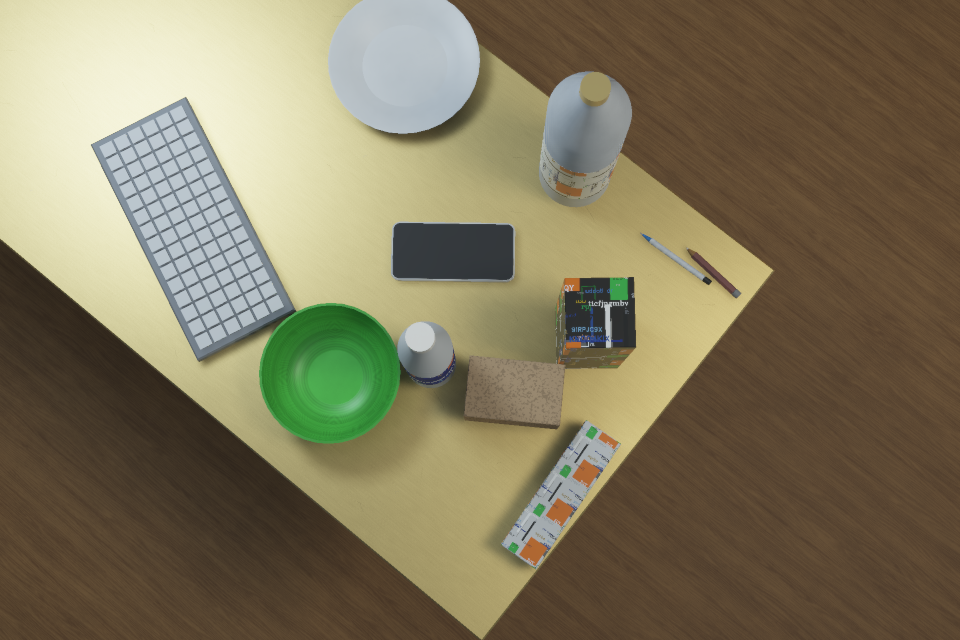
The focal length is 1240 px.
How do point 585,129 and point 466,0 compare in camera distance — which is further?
point 466,0

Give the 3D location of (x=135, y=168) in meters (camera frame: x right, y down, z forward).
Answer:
(-0.418, -0.184, 1.502)

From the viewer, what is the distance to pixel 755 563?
215.7cm

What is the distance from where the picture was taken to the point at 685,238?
59.01 inches

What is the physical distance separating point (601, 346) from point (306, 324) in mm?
376

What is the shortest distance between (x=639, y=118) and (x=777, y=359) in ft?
1.661

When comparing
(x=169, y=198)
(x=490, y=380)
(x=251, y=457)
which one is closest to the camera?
(x=490, y=380)

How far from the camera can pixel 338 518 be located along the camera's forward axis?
1453 millimetres

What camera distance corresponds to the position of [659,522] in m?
2.169

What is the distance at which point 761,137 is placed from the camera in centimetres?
227.2

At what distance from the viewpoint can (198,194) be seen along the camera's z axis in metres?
1.496

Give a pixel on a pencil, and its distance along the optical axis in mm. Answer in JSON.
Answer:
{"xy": [714, 273], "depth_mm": 1483}

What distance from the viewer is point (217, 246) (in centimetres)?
148.6

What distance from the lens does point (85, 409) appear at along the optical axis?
7.249 feet

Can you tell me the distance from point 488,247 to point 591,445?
0.882 feet

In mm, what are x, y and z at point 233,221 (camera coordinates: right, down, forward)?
(-297, -119, 1490)

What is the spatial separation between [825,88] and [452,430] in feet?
3.924

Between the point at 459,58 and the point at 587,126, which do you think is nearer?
the point at 587,126
